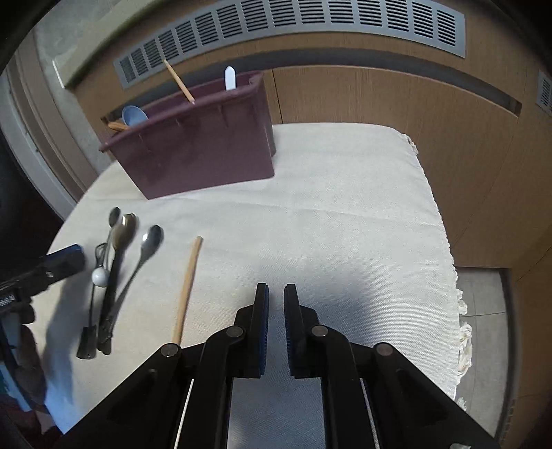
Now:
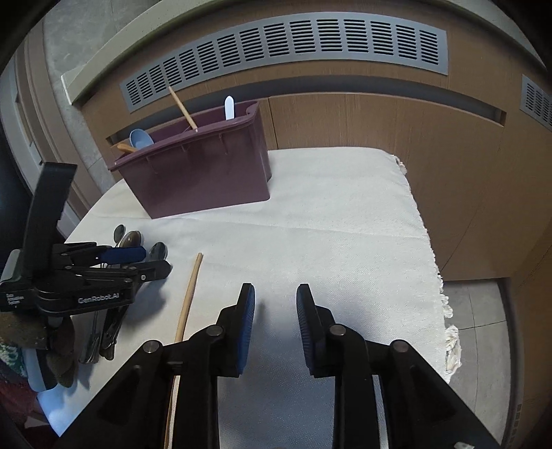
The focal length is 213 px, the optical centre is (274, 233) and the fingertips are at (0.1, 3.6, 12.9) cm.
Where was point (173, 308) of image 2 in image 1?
[171, 299]
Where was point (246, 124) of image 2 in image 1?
[248, 95]
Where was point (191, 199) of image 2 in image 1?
[189, 177]
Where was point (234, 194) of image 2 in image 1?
[235, 172]
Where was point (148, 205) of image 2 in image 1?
[143, 185]
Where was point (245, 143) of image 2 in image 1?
[248, 116]
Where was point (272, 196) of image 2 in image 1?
[276, 173]
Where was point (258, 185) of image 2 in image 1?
[261, 161]
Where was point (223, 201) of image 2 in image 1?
[224, 179]
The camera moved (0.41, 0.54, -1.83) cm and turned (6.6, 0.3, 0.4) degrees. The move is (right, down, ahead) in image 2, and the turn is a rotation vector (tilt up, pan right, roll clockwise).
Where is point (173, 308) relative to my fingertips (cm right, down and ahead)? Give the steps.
In image 1: (171, 299)
Lens distortion: too large to triangulate
Estimated depth ≈ 16.6 cm
Right of the camera ≈ -9.0 cm
Down from the camera ≈ 6.6 cm
Offset = (right, down, depth) - fingertips = (-9.0, 6.6, 16.6) - (0.1, 3.6, 12.9) = (-9.1, 3.0, 3.7) cm
Between the fingers? no
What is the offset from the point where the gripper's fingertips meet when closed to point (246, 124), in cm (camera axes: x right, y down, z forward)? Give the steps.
In image 1: (248, 95)
Lens distortion: too large to triangulate
Estimated depth ≈ 16.8 cm
Right of the camera ≈ -2.5 cm
Down from the camera ≈ -9.6 cm
Offset = (right, down, depth) - fingertips = (-2.5, -9.6, 16.8) - (0.1, 3.6, 12.9) = (-2.6, -13.2, 3.9) cm
Between the fingers? no
